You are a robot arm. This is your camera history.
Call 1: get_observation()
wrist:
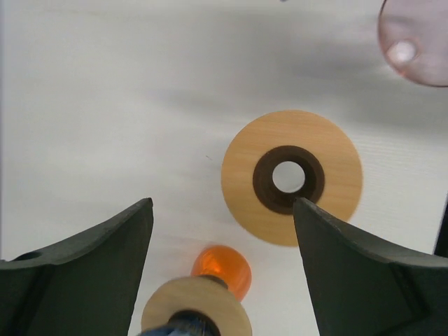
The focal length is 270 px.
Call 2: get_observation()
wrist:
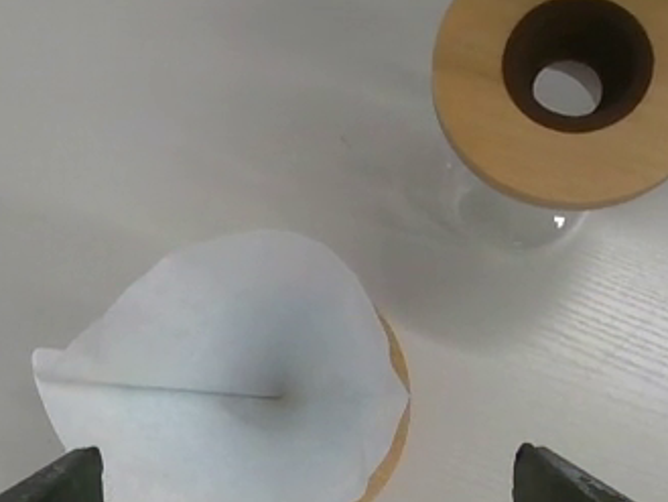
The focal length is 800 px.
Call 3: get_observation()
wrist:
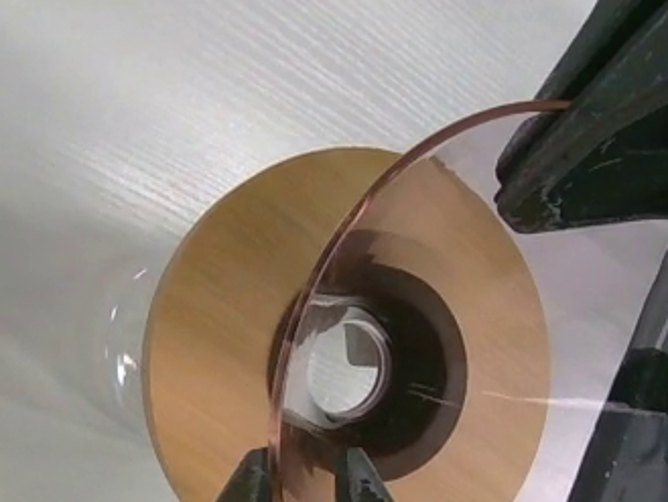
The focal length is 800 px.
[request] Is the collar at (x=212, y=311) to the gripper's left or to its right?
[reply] Left.
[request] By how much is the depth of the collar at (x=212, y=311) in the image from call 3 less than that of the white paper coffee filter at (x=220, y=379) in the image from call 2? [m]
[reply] 0.047 m.
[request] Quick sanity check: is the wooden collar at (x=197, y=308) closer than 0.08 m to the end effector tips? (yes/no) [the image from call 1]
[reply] No.
